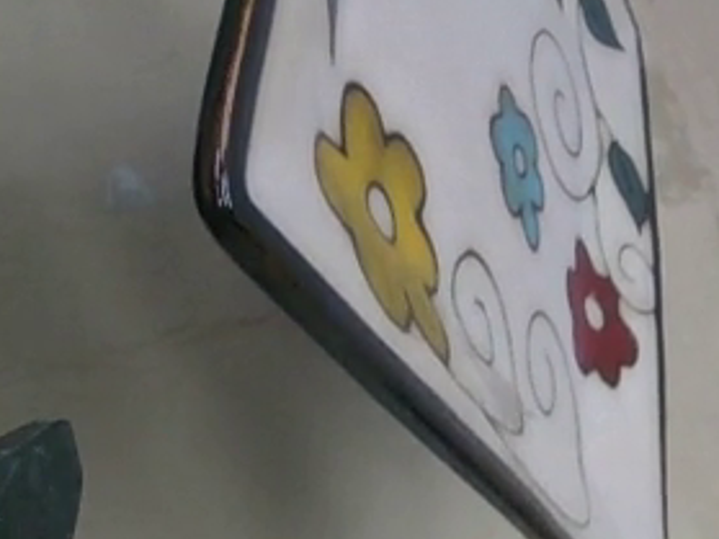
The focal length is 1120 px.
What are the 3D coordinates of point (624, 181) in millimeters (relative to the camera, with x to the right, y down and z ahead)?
(79, -26, 327)

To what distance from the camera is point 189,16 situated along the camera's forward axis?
1.317 ft

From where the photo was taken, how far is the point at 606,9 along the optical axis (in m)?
0.349

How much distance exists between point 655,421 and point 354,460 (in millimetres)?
106

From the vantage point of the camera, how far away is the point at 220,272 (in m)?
0.369

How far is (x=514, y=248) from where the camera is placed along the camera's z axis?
238 millimetres

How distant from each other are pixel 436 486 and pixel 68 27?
197 mm

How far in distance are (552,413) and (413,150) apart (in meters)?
0.072

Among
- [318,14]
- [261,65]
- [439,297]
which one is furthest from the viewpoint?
[439,297]

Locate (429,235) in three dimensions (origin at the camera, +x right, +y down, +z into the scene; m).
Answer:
(0.012, -0.006, 0.194)

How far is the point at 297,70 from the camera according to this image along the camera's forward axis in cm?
15.3

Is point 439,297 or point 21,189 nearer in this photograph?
point 439,297

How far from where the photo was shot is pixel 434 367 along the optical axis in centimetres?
17.9

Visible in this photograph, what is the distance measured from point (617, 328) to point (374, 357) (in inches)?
5.89

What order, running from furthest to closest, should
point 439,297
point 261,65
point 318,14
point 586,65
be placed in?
point 586,65
point 439,297
point 318,14
point 261,65

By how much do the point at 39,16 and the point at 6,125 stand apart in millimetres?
43

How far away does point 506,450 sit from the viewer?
7.95 inches

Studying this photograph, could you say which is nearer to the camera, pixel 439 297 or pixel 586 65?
pixel 439 297

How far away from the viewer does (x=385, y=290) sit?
0.169 m

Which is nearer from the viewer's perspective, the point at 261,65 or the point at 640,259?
the point at 261,65

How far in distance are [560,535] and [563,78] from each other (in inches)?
5.06

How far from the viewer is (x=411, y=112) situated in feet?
0.645

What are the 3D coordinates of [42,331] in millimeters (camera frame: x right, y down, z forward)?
(-90, 17, 329)
